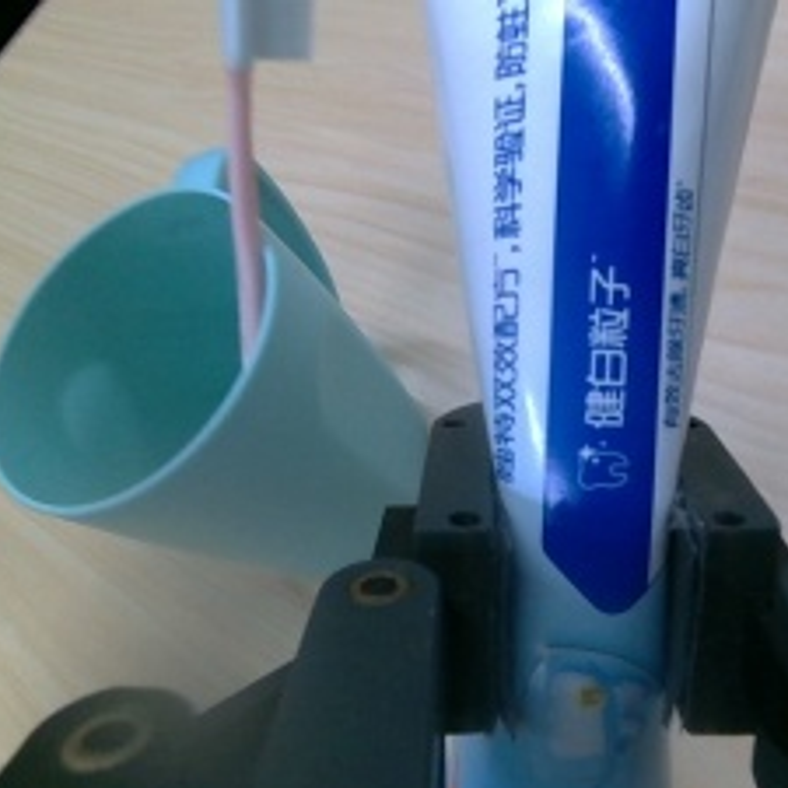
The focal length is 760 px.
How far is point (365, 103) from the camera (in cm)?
33.7
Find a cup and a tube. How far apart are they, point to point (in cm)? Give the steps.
Cup: pixel (278, 453), depth: about 17.5 cm
Tube: pixel (597, 89), depth: about 6.9 cm
Gap across the image: about 7.0 cm
Depth gap = 17.5 - 6.9 = 10.6 cm
Total distance = sqrt(gap across the image^2 + depth gap^2) = sqrt(7.0^2 + 10.6^2) = 12.7 cm
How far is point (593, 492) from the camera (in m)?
0.079
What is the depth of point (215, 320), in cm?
23.4
